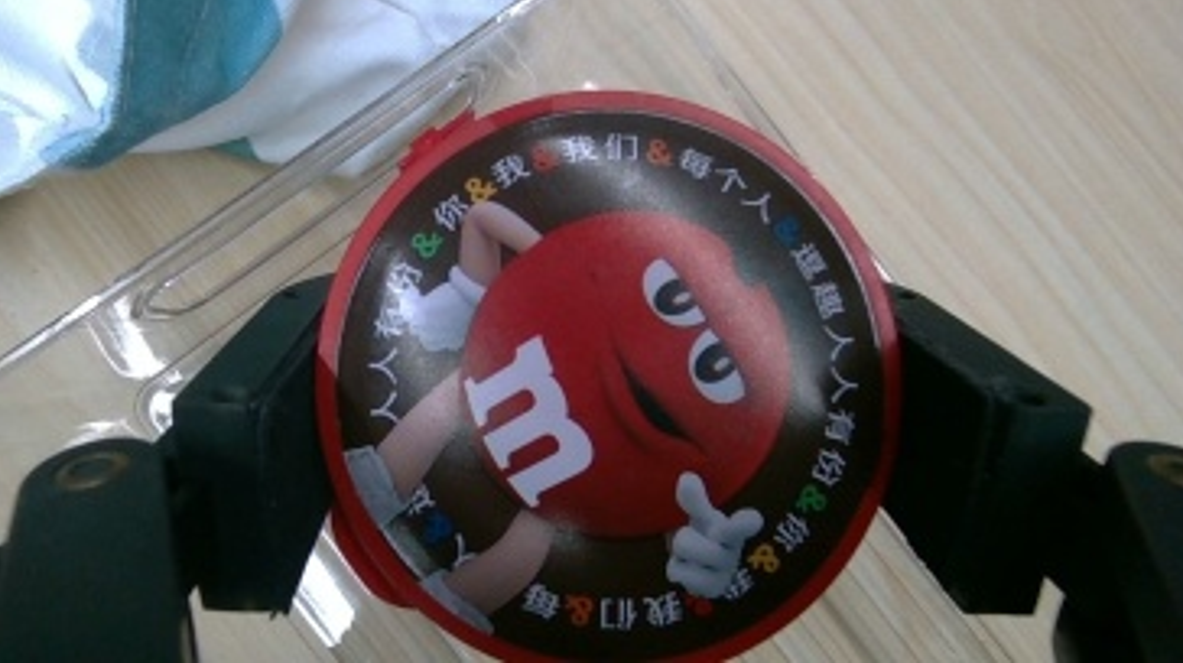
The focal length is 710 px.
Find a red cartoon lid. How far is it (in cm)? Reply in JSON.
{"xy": [609, 352], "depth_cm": 6.9}
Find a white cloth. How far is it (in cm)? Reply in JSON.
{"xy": [86, 21], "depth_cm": 14.5}
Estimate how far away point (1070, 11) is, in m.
0.247
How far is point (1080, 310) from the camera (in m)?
0.234
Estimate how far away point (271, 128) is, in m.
0.192
